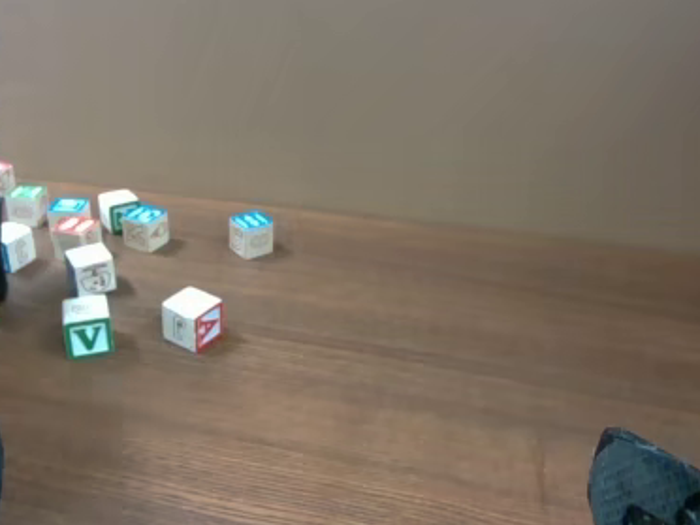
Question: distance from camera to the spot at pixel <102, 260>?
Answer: 17.5 inches.

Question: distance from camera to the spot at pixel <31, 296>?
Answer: 17.4 inches.

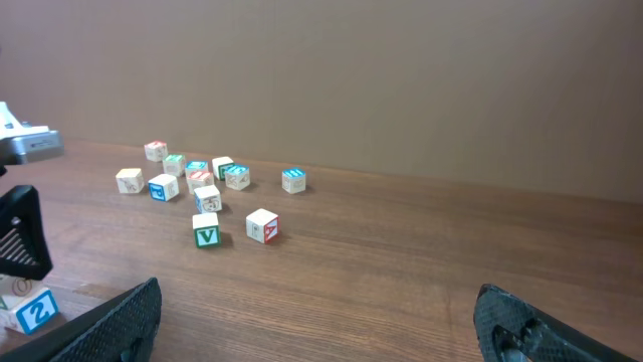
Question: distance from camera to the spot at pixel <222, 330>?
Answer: 11.5 inches.

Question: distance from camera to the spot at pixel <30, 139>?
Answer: 10.2 inches.

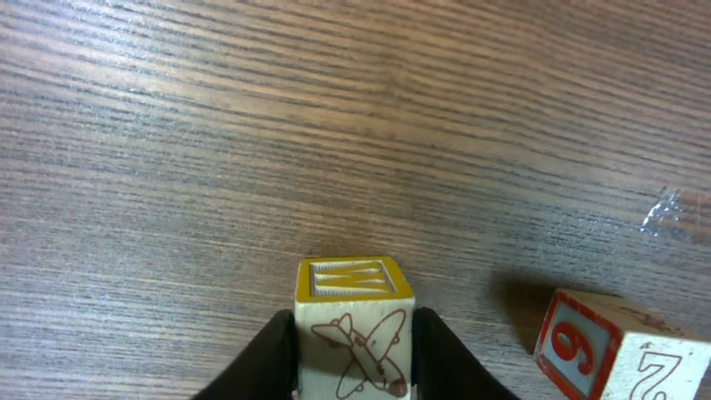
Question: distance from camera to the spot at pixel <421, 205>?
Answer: 4.6 inches.

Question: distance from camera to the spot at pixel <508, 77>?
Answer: 4.4 inches.

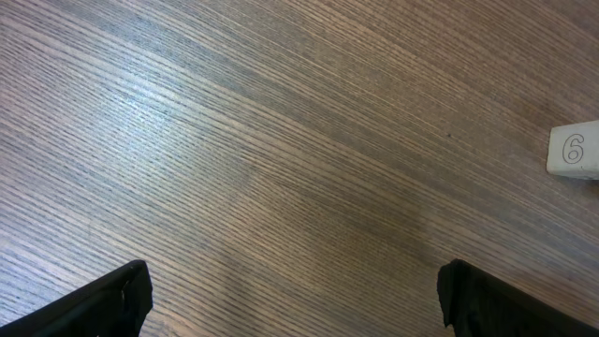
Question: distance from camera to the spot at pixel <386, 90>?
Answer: 7.1 inches.

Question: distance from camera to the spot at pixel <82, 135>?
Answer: 6.1 inches.

